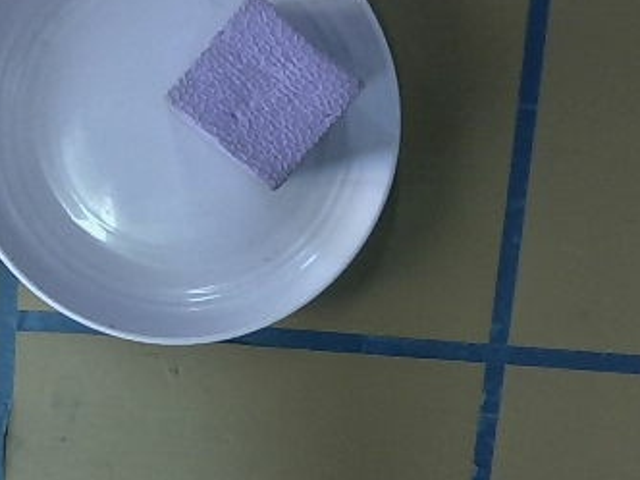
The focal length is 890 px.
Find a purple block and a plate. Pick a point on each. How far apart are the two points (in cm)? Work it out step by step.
Purple block: at (265, 89), depth ≈ 36.1 cm
Plate: at (105, 201), depth ≈ 42.2 cm
Difference across the image ≈ 8.7 cm
Depth difference = 42.2 − 36.1 = 6.1 cm
Straight-line distance = √(difference across the image² + depth difference²) = √(8.7² + 6.1²) = 10.6 cm
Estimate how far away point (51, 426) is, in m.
0.44
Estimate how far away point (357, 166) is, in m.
0.41
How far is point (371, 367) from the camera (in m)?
0.44
